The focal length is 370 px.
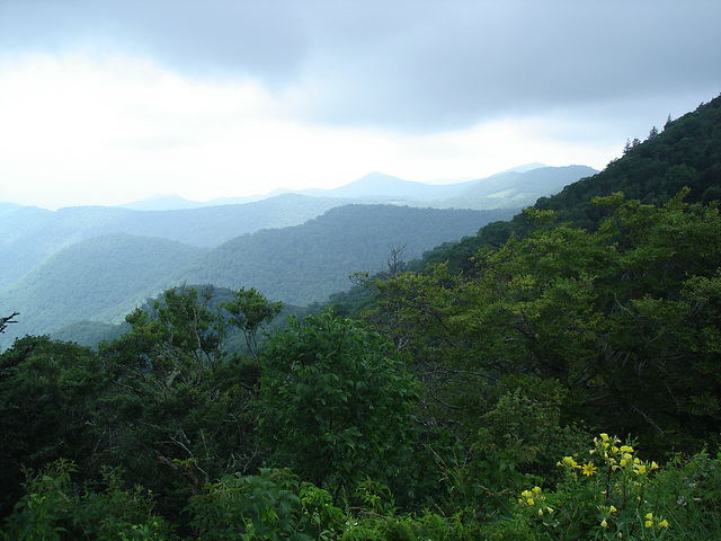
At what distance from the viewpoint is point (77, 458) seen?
807 centimetres

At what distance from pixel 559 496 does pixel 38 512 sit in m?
4.09

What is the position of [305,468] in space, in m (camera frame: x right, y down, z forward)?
(-0.62, 2.23, 4.12)

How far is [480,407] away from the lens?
8.49 metres

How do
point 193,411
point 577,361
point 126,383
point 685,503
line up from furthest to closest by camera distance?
point 126,383
point 577,361
point 193,411
point 685,503

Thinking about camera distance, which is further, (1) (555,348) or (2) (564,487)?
(1) (555,348)

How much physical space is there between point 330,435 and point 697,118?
5788 centimetres

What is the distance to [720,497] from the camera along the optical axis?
2283 mm

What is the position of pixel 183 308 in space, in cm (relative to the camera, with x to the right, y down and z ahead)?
(-655, 139, 1352)

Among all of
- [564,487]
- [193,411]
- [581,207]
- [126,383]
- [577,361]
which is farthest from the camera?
[581,207]

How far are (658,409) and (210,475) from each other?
10357 mm

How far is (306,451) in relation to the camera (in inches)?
164

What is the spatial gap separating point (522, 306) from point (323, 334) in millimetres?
6627

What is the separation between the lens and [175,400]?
7832mm

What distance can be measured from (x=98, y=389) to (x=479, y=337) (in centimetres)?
1120

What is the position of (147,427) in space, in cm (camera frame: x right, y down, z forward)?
(-454, 334, 779)

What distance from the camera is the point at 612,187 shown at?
3850 cm

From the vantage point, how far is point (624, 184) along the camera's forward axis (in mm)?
36312

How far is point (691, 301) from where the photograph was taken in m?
8.56

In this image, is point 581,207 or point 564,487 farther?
point 581,207

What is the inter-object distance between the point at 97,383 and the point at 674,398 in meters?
14.9

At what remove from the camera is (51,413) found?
8.00 m

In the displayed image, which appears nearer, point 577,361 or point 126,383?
point 577,361
